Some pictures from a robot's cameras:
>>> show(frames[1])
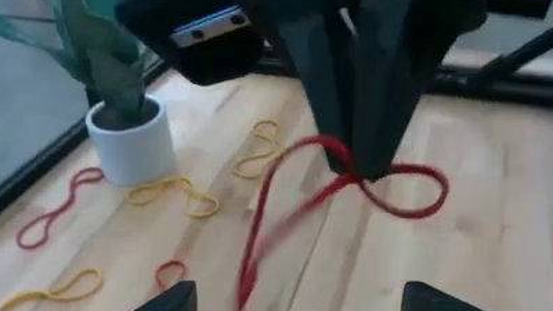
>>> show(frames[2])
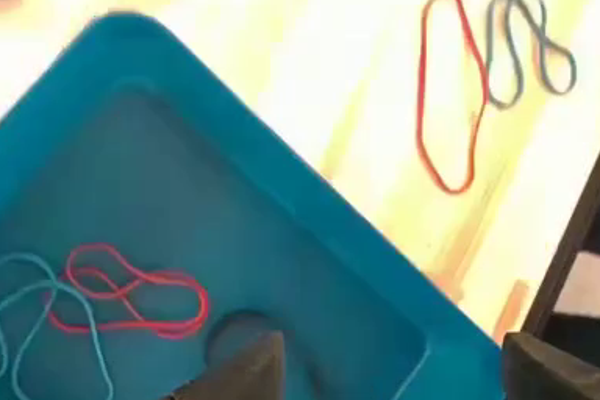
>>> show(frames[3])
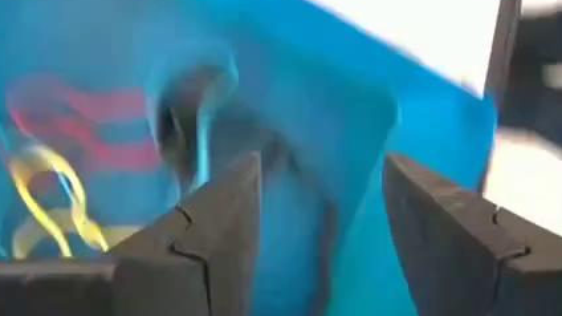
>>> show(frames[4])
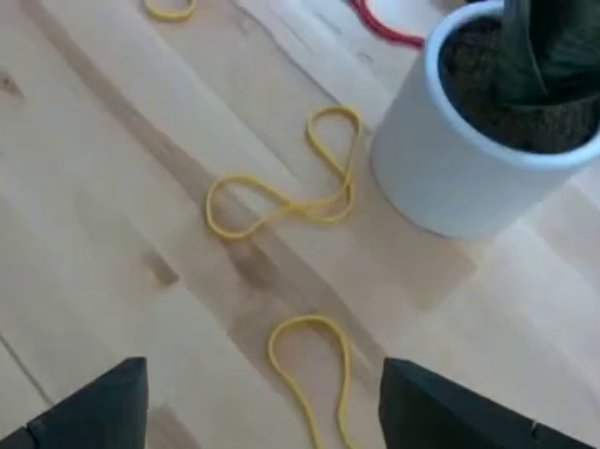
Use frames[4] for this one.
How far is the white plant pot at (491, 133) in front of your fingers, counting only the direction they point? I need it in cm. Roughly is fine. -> roughly 15 centimeters
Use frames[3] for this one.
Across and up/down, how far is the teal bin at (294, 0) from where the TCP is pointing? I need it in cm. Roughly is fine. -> 1 centimeter left, 3 centimeters up
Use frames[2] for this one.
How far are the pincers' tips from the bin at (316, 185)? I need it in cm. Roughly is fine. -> roughly 13 centimeters
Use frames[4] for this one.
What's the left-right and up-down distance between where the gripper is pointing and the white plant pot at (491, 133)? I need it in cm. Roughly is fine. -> 11 centimeters right, 4 centimeters up
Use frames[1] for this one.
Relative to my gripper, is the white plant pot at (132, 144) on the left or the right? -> left
